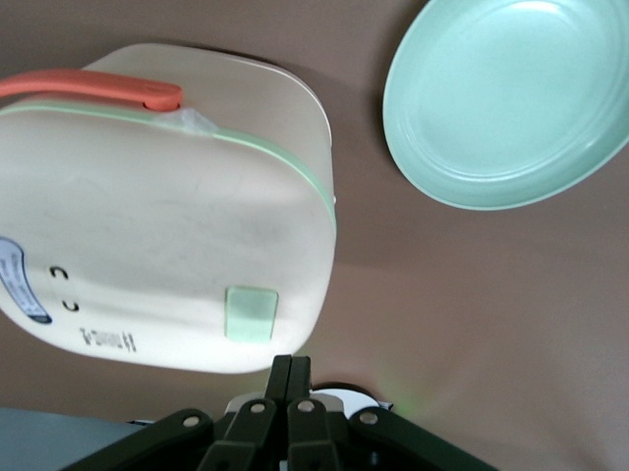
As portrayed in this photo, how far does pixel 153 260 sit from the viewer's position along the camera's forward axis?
0.573ft

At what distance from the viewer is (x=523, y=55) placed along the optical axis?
10.93 inches

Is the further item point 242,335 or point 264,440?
point 242,335

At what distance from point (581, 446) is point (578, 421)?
0.364ft

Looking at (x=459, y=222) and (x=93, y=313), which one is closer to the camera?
(x=93, y=313)

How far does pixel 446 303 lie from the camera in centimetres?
46.3

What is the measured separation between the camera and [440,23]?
25.8cm

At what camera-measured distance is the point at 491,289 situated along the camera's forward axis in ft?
1.456

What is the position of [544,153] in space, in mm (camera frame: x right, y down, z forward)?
(197, -72, 328)

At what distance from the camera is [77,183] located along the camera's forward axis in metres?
0.154

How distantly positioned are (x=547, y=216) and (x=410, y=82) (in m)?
0.204

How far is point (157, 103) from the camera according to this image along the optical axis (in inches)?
6.82

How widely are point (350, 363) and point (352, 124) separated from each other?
368 millimetres

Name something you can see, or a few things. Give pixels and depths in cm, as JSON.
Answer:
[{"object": "cream rice cooker", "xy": [166, 226], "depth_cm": 16.3}, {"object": "pale green plate", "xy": [511, 99], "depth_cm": 29.9}]

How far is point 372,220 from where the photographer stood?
1.265 feet

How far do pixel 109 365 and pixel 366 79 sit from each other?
56.9 centimetres

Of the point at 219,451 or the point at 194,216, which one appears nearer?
the point at 219,451

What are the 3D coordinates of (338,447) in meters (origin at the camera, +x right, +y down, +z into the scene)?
(0.004, 0.046, 0.081)
